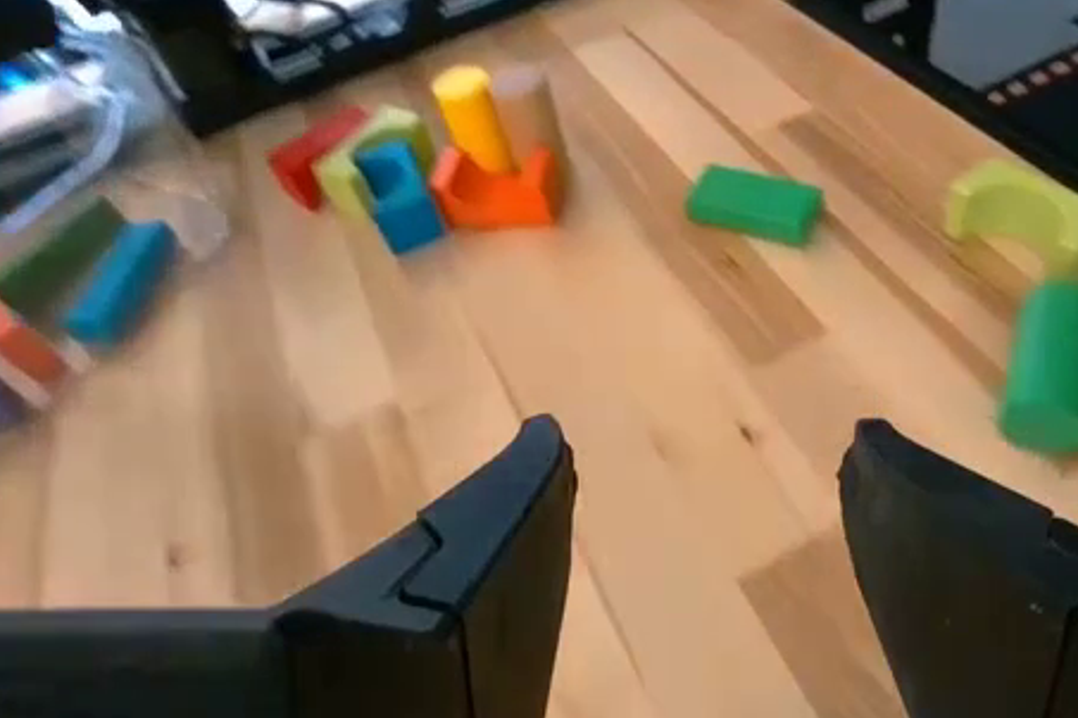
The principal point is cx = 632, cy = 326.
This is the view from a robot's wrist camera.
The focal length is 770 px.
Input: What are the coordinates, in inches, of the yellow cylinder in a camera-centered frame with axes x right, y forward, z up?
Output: -3.3, 15.0, 4.5
